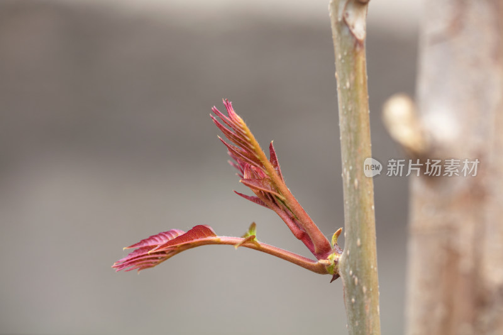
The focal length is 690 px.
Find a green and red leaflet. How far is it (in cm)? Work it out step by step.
Location: (265, 196)
Edges: (112, 266), (340, 230)
Size in the image = √((340 − 112)² + (266 − 230)²) = 231 px
True size ≈ 8.0 cm
Distance from the camera = focal length × true size ÷ size in the image = 690 × 8.0 ÷ 231 = 23.9 cm
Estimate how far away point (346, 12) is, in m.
0.221
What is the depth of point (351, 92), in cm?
22.4
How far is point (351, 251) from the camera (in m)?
0.232
